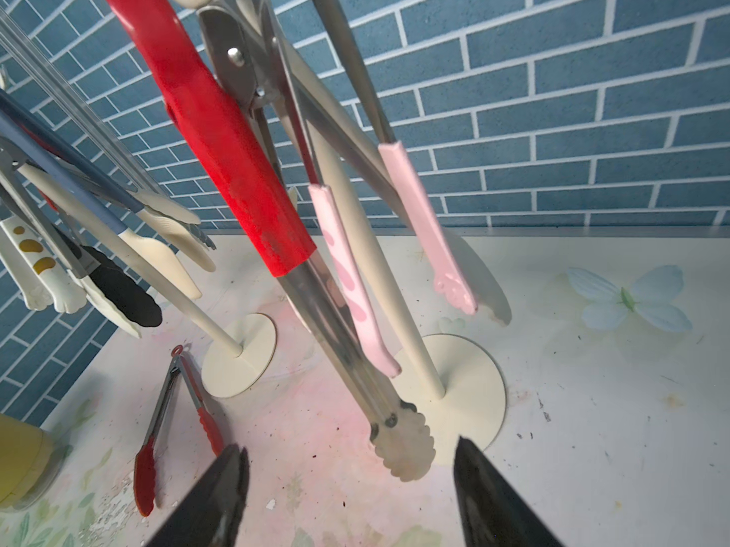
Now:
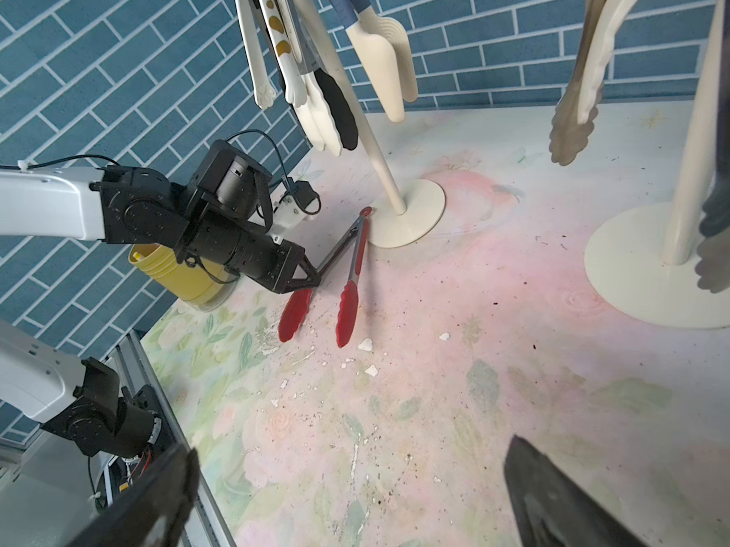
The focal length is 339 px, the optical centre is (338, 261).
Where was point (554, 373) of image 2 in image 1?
[358, 533]
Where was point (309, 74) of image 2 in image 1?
[83, 278]
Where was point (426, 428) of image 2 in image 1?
out of view
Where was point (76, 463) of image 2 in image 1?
out of view
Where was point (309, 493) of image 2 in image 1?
out of view
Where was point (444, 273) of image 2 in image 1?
[273, 424]
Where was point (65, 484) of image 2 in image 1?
out of view
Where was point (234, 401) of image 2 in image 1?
out of view
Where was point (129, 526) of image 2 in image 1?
on the gripper
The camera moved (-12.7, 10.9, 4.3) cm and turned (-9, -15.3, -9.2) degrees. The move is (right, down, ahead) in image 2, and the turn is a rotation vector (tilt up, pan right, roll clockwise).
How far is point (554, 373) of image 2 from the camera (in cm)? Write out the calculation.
Same point in image 1: (358, 533)
Lens distortion: small, but non-square pixels can throw off triangulation
Depth ≈ 32.3 cm
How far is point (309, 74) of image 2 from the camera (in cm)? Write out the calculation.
Same point in image 1: (83, 278)
Lens distortion: small, but non-square pixels can throw off triangulation
Depth ≈ 36.0 cm
